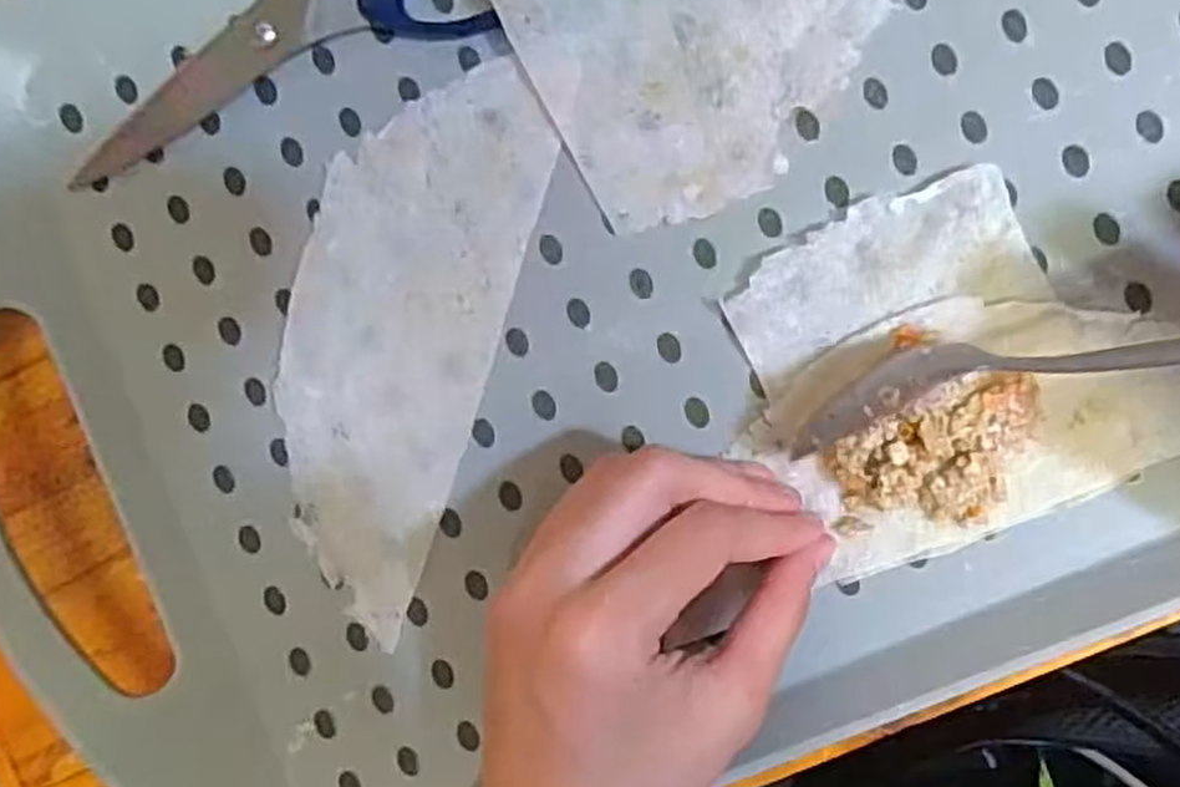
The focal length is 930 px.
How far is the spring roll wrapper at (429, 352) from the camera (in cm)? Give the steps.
Edges: (515, 63), (347, 611)
True span ~ 17.4 cm
Span in the image = sqrt((515 - 347)**2 + (611 - 63)**2) = 573 px
Depth = focal length * true span / span in the image = 930 * 17.4 / 573 = 28.2 cm
